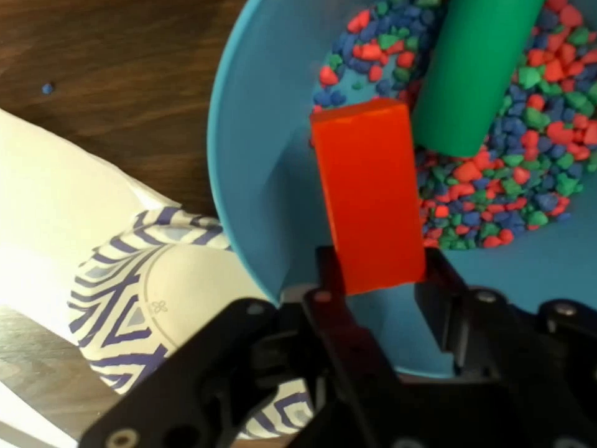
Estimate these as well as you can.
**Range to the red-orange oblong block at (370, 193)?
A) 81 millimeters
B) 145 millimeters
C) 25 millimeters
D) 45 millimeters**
B

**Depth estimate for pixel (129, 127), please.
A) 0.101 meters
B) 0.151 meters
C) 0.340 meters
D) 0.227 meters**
D

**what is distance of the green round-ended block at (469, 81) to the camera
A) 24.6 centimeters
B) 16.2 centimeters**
B

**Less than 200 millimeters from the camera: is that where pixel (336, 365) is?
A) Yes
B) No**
A

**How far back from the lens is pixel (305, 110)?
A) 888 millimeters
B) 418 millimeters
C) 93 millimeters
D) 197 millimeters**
D

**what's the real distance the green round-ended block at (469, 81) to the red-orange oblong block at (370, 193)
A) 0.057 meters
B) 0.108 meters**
A

